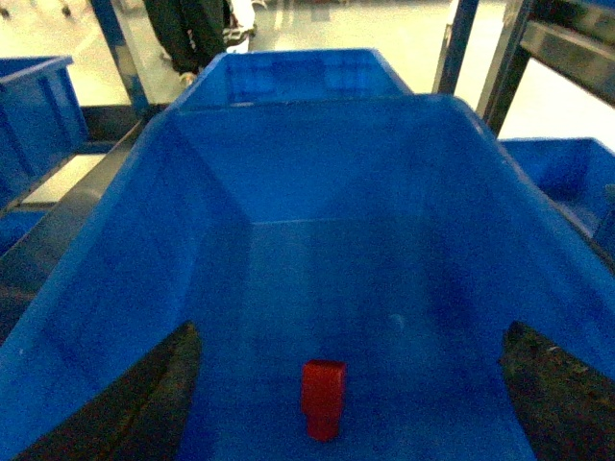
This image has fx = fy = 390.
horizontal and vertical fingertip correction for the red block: Left 0 centimeters, down 17 centimeters
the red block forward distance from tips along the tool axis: 11 centimeters
